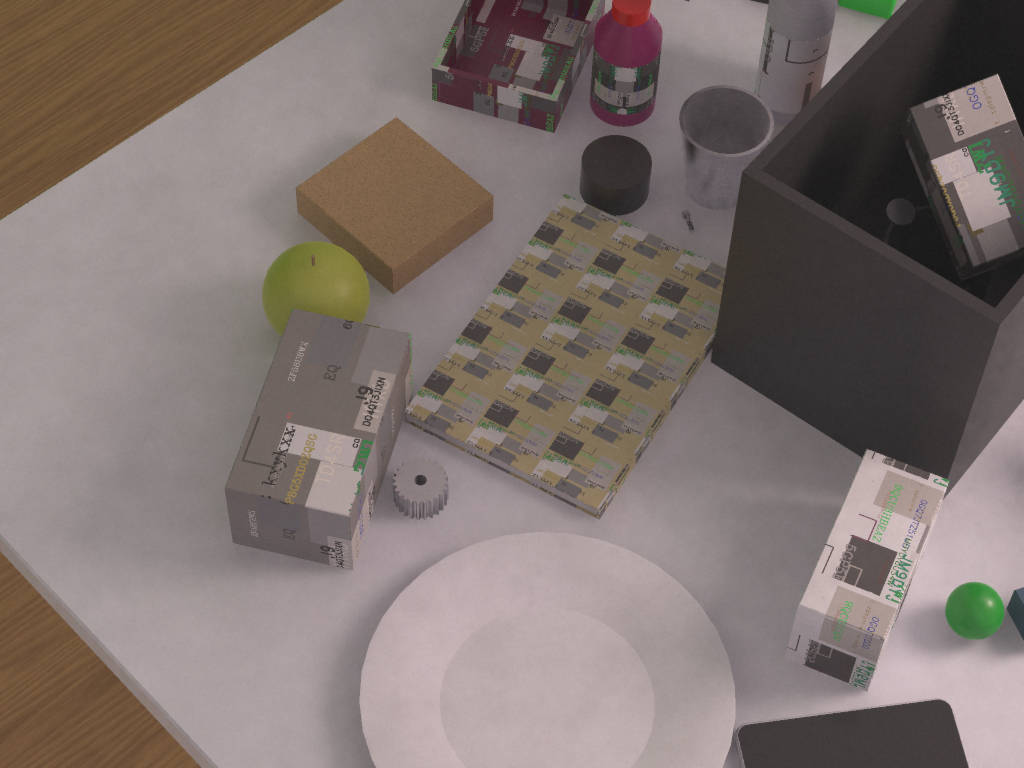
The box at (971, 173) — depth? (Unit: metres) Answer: Around 1.54 metres
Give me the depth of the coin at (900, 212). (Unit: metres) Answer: Around 1.64 metres
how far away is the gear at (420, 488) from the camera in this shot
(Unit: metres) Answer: Around 1.60 metres
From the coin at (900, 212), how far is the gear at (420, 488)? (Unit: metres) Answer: Around 0.40 metres
